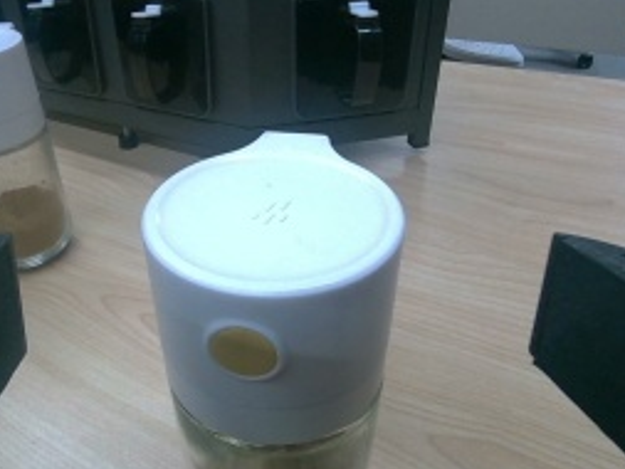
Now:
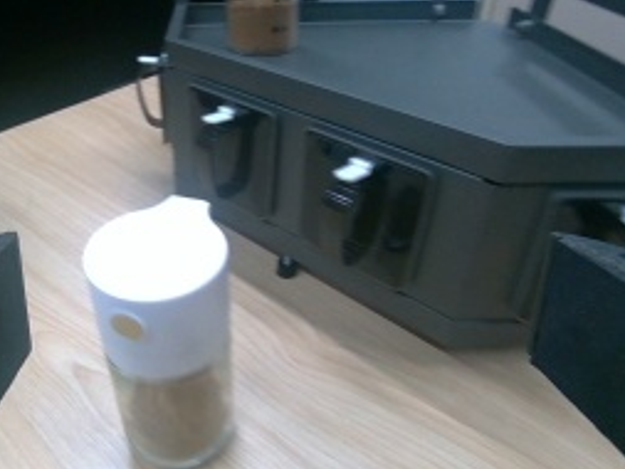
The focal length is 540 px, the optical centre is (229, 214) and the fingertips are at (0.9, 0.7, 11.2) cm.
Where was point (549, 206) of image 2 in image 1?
[292, 6]
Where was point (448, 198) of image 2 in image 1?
[219, 16]
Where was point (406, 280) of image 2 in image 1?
[209, 103]
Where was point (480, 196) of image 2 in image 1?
[240, 5]
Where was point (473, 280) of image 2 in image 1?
[255, 85]
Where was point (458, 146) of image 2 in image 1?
out of view
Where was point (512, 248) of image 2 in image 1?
[276, 50]
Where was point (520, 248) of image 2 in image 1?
[280, 48]
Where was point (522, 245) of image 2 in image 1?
[281, 45]
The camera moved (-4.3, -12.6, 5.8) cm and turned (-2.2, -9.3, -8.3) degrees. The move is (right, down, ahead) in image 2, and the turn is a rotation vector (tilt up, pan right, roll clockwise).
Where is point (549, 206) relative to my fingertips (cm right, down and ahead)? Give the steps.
Same point in image 1: (292, 6)
Lens distortion: small
Without the rotation = (292, 6) rotated by (2.2, 9.3, 8.3) degrees = (418, -8)
Disparity in y = -8 − 206 = -214 px
Pixels from centre = -8 − 214 = -222 px
Depth = (focal length × move down − pixels from centre × move ahead) ÷ disparity = (540 × (-12.6) − (-222) × 5.8) ÷ (-214) = (-6804 − (-1287.6)) ÷ (-214) = -5516.4 ÷ (-214) = 25.8 cm
Right of the camera ≈ 15.5 cm
Down from the camera ≈ -0.4 cm
From the fingertips = (right, down, depth) − fingertips = (15.5, -0.4, 25.8) − (0.9, 0.7, 11.2) = (14.6, -1.1, 14.6) cm
Would closing now pinch that exact spot? no
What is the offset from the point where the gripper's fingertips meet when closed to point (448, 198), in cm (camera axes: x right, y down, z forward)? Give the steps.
Same point in image 1: (219, 16)
Lens distortion: small
Without the rotation = (219, 16) rotated by (2.2, 9.3, 8.3) degrees = (339, -4)
Disparity in y = -4 − 198 = -202 px
Pixels from centre = -4 − 214 = -218 px
Depth = (focal length × move down − pixels from centre × move ahead) ÷ disparity = (540 × (-12.6) − (-218) × 5.8) ÷ (-202) = (-6804 − (-1264.4)) ÷ (-202) = -5539.6 ÷ (-202) = 27.4 cm
Right of the camera = (x − centre x) × depth ÷ focal length = (448 − 229) × 27.4 ÷ 540 = 11.1 cm
Down from the camera = (y − centre y) × depth ÷ focal length = (198 − 214) × 27.4 ÷ 540 = -0.8 cm
From the fingertips = (right, down, depth) − fingertips = (11.1, -0.8, 27.4) − (0.9, 0.7, 11.2) = (10.2, -1.5, 16.2) cm
Would closing now pinch that exact spot? no
